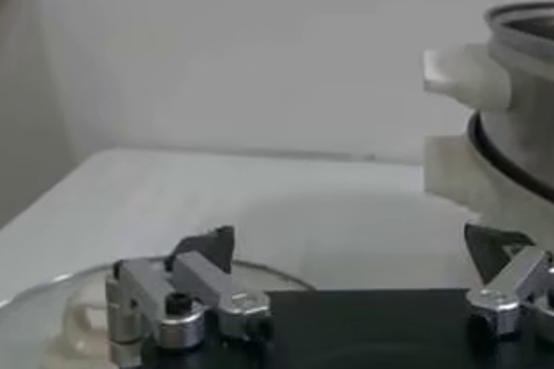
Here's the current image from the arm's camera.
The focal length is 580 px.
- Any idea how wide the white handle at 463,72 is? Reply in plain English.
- About 4.5cm, judging by the image.
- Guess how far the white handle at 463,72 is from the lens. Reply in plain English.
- 31.5cm or so.
